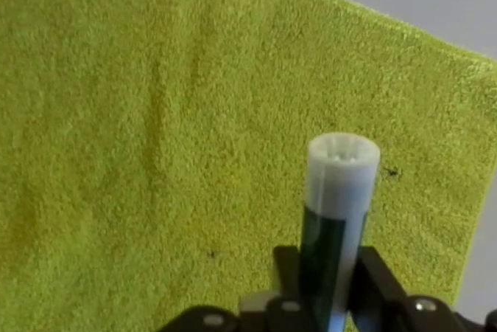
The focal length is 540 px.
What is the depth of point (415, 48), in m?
0.300
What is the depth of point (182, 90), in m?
0.288
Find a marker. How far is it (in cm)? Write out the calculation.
Location: (342, 180)
Edge pixels: (302, 231), (361, 243)
Size in the image = √((361 − 302)² + (243 − 231)²) = 60 px
Physical size ≈ 1.7 cm
Distance from the camera = focal length × physical size / size in the image = 540 × 1.7 / 60 = 15.3 cm
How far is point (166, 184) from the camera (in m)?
0.288
